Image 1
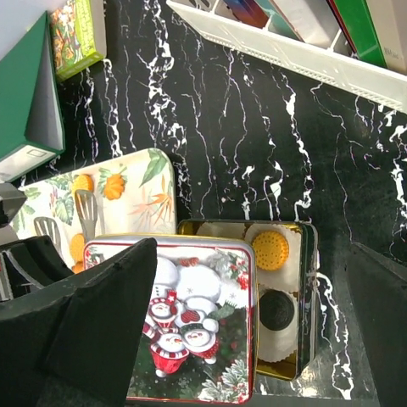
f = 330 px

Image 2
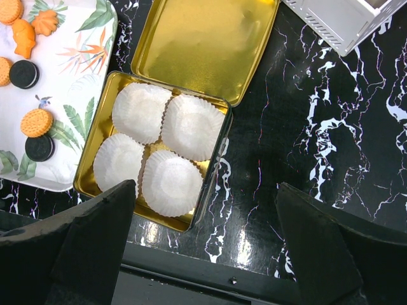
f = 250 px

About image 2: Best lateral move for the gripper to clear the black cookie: right.
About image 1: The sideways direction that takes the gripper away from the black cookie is left.
